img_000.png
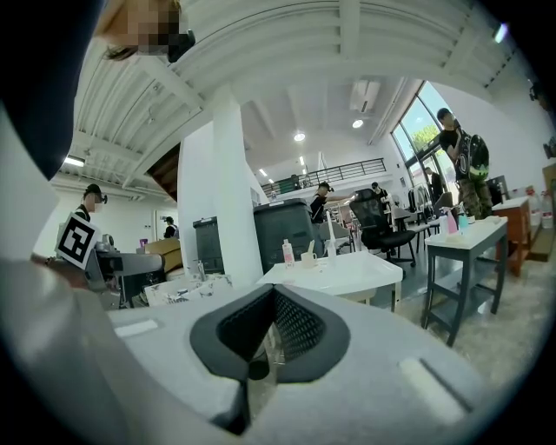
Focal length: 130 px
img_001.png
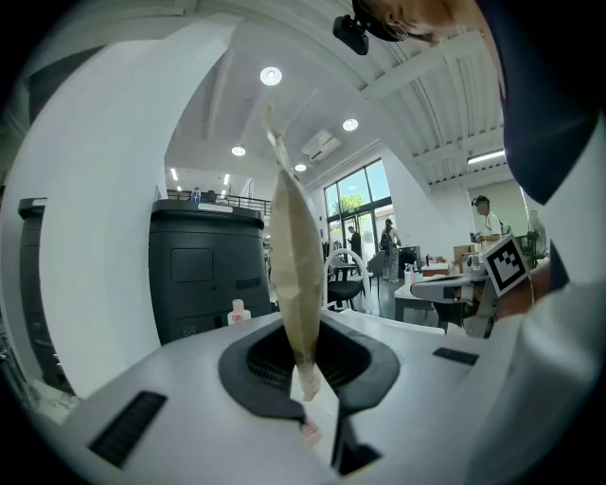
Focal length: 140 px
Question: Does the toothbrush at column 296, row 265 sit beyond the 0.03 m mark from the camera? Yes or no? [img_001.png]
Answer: yes

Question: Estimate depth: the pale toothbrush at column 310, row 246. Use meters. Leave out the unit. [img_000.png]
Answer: 0.82

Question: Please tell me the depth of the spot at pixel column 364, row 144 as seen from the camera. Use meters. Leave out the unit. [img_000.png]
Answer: 5.14

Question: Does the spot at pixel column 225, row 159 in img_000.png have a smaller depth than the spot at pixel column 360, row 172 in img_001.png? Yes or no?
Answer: yes

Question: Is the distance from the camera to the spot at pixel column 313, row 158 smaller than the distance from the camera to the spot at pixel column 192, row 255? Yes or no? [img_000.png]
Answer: no

